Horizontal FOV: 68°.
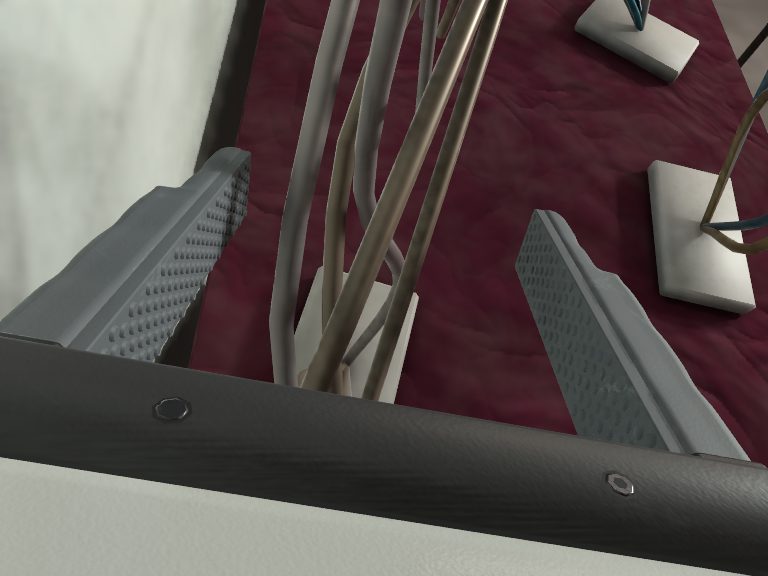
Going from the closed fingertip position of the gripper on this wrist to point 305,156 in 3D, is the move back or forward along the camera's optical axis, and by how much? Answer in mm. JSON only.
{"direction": "back", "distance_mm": 29}

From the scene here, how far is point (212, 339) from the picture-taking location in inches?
18.17

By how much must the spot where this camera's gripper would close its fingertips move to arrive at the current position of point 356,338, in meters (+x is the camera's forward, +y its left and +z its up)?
(0.256, 0.024, -0.068)

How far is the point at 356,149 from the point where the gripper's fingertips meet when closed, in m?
0.03

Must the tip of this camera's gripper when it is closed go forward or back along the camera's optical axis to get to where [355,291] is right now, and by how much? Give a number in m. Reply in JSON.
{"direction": "back", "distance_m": 0.029}

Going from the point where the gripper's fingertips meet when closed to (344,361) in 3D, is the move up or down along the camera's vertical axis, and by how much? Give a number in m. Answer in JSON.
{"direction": "down", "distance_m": 0.084}

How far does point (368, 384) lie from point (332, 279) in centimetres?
7.7

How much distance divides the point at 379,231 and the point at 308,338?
0.29 metres

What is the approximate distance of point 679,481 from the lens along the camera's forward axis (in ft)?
0.26

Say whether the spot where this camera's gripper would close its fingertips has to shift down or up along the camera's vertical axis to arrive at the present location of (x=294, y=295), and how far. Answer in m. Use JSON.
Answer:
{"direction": "down", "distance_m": 0.030}

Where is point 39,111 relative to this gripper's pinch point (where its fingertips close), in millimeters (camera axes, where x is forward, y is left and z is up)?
(45, 153, 50)

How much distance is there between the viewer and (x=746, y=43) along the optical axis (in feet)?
6.92

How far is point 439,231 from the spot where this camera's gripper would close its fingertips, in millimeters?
350

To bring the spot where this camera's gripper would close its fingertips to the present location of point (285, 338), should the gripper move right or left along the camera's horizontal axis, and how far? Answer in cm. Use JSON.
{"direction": "left", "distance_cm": 3.6}

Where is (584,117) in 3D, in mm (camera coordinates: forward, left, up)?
(667, -233, 198)

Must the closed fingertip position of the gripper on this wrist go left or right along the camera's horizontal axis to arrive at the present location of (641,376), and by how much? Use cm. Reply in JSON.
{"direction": "right", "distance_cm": 5.2}

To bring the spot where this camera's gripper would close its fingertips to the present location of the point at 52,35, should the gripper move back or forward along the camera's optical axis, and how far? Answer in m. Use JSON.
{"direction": "forward", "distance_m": 0.050}

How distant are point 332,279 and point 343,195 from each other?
39 millimetres

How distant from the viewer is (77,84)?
286mm

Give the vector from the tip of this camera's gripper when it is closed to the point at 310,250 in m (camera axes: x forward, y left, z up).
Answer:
(0.311, 0.068, 0.006)
